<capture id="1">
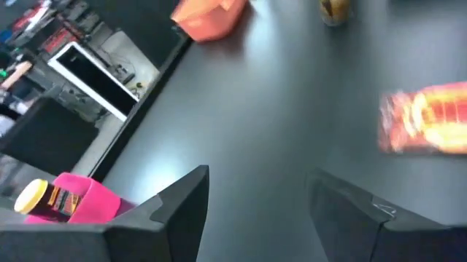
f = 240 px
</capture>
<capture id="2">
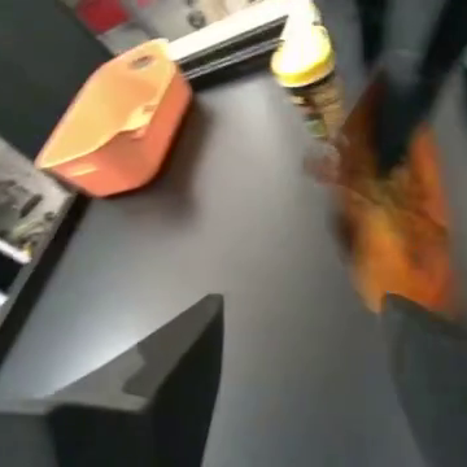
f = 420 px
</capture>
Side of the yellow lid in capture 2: right.
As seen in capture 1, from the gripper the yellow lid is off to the left.
